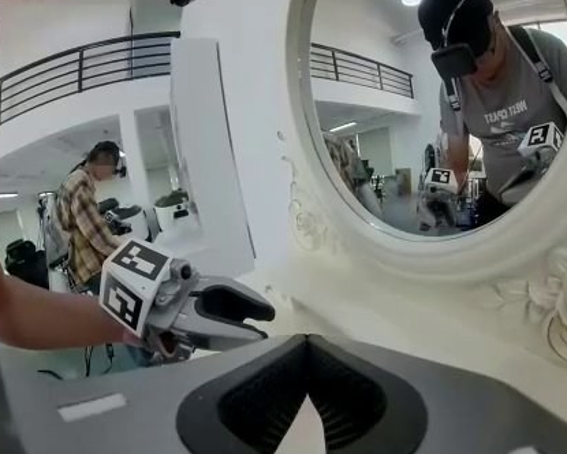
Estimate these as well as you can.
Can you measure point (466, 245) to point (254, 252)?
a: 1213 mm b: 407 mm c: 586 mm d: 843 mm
a: 1213 mm
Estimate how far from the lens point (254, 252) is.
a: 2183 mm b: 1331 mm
b: 1331 mm
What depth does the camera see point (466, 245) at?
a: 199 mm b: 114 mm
a: 199 mm
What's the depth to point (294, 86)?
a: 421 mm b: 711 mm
a: 421 mm
